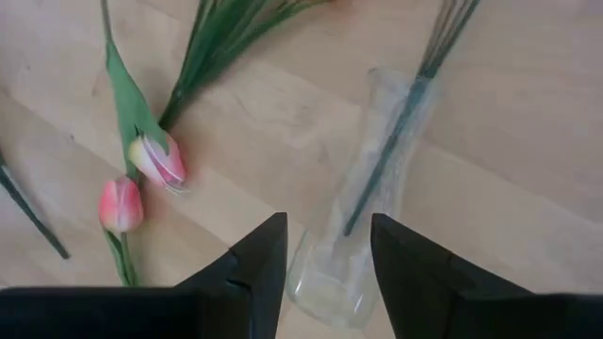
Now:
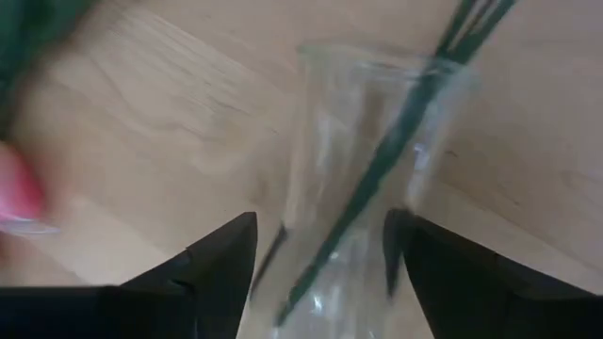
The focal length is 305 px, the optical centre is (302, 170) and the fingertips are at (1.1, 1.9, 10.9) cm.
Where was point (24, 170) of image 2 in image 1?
[181, 152]
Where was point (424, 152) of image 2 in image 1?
[414, 135]
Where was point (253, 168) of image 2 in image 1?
[320, 142]
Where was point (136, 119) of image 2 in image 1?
[251, 118]
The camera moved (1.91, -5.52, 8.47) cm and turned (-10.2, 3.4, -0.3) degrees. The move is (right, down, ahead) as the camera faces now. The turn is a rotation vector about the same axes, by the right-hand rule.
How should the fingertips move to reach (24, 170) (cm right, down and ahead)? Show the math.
In image 1: (181, 152)
Lens distortion: small
With the camera's turn undone = (181, 152) rotated by (10.2, -3.4, 0.3) degrees = (156, 94)
Shift in x = 156 - 24 = 132 px
Pixels from centre = 156 - 302 = -146 px
Depth = (focal length * move right - pixels from centre * move ahead) / shift = (305 * 1.91 - (-146) * 8.47) / 132 = (582.55 - (-1236.62)) / 132 = 1819.17 / 132 = 13.8 cm
Right of the camera ≈ -12.8 cm
Down from the camera ≈ 0.0 cm
From the fingertips = (right, down, depth) - fingertips = (-12.8, 0.0, 13.8) - (1.1, 1.9, 10.9) = (-13.9, -1.9, 2.9) cm
Between the fingers? no
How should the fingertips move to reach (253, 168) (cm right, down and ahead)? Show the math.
In image 1: (320, 142)
Lens distortion: small
With the camera's turn undone = (320, 142) rotated by (10.2, -3.4, 0.3) degrees = (302, 86)
Shift in y = 86 - 168 = -82 px
Pixels from centre = 86 - 170 = -84 px
Depth = (focal length * move down - pixels from centre * move ahead) / shift = (305 * (-5.52) - (-84) * 8.47) / (-82) = (-1683.6 - (-711.48)) / (-82) = -972.12 / (-82) = 11.9 cm
Right of the camera = (x - centre x) * depth / focal length = (253 - 302) * 11.9 / 305 = -1.9 cm
Down from the camera = (y - centre y) * depth / focal length = (168 - 170) * 11.9 / 305 = -0.1 cm
From the fingertips = (right, down, depth) - fingertips = (-1.9, -0.1, 11.9) - (1.1, 1.9, 10.9) = (-3.0, -2.0, 1.0) cm
Between the fingers? no
